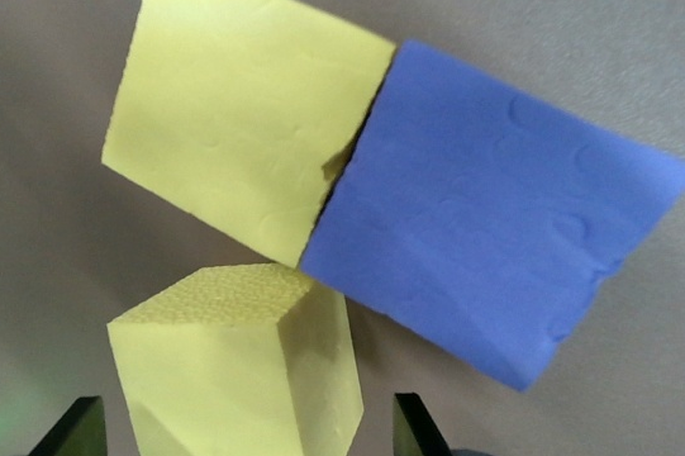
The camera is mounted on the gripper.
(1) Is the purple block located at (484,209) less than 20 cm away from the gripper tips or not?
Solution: yes
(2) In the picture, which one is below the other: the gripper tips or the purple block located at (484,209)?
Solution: the gripper tips
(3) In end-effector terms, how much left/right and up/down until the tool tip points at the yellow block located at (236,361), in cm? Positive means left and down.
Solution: [+0.2, -2.6]
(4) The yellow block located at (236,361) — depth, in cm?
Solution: 13.1
